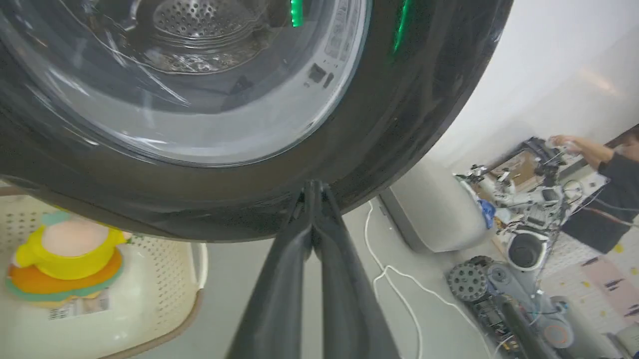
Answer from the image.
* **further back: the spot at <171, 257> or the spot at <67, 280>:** The spot at <171, 257>.
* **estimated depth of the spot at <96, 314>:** 375 mm.
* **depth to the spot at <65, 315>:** 348 mm.
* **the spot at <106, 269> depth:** 373 mm.
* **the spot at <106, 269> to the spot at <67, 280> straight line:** 49 mm.
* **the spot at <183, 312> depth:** 360 mm.
